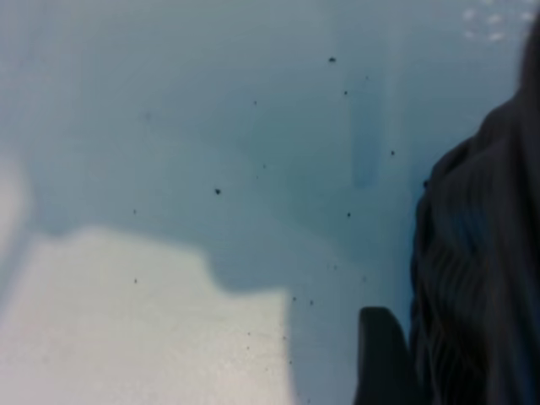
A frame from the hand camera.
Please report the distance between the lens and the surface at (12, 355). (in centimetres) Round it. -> 17 cm
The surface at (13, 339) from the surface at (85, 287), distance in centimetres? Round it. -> 3 cm
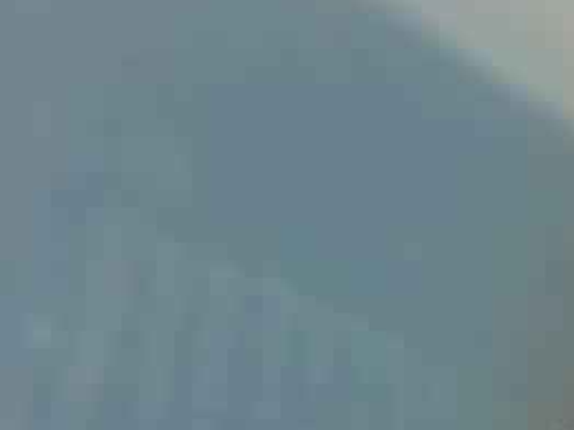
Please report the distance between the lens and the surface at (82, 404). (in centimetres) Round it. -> 27 cm
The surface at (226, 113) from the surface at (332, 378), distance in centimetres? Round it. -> 8 cm
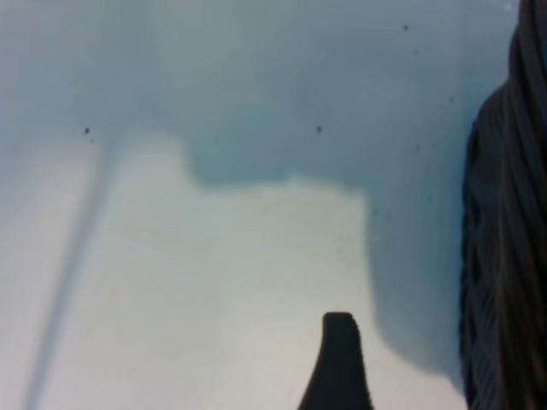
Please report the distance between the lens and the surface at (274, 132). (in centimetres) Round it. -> 20 cm
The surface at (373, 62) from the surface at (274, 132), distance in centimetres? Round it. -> 5 cm
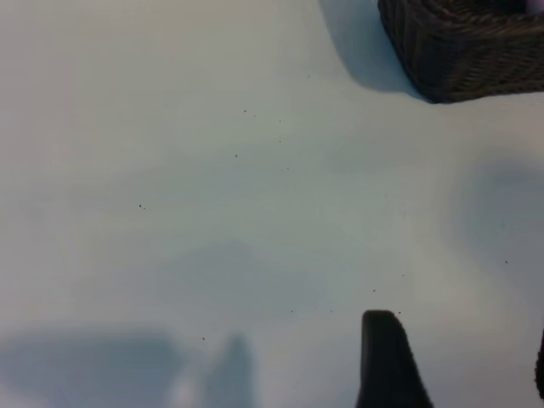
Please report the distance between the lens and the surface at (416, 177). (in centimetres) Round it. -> 38 cm
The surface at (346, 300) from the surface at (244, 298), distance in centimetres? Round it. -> 8 cm
